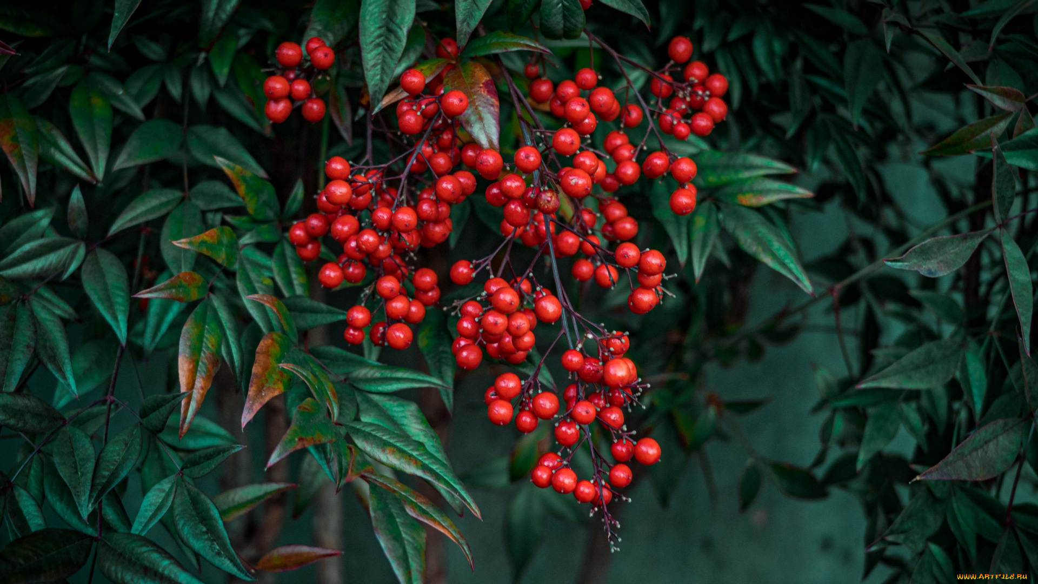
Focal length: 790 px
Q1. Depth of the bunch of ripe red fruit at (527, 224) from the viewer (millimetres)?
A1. 225 millimetres

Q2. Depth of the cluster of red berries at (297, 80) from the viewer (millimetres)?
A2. 233 millimetres

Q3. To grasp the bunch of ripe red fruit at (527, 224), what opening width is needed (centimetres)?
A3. 12 centimetres

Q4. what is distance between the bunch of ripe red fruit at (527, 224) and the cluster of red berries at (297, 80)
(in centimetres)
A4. 8 centimetres

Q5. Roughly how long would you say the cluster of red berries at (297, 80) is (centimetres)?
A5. 3 centimetres

